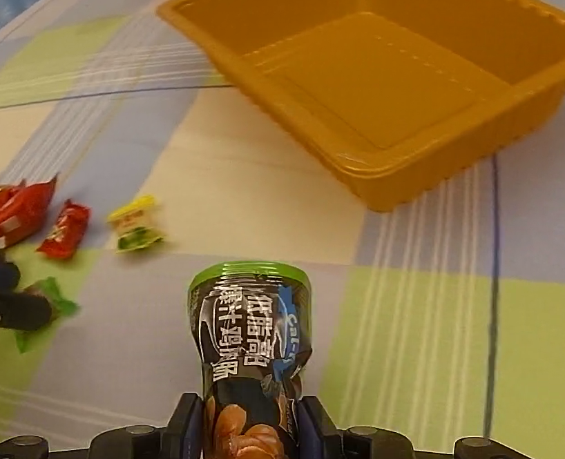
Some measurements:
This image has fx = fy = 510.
What depth does the camera see pixel x=205, y=408 at?
=> approx. 13.2 cm
What depth does the camera see the black-and-green snack pouch @ x=251, y=353 at?
=> approx. 14.4 cm
What depth does the camera see pixel x=253, y=114 at?
=> approx. 36.5 cm
What depth does the camera see pixel x=231, y=16 at?
=> approx. 40.3 cm
What depth does the camera see pixel x=449, y=384 at?
=> approx. 20.5 cm
What depth does the camera see pixel x=474, y=183 at?
=> approx. 28.5 cm
Are the camera and pixel x=524, y=22 separated by more than 10 cm? Write 1 for yes and 0 for no.
=> 1
Can you tell how far pixel x=43, y=423 is from the camera?
=> approx. 21.9 cm
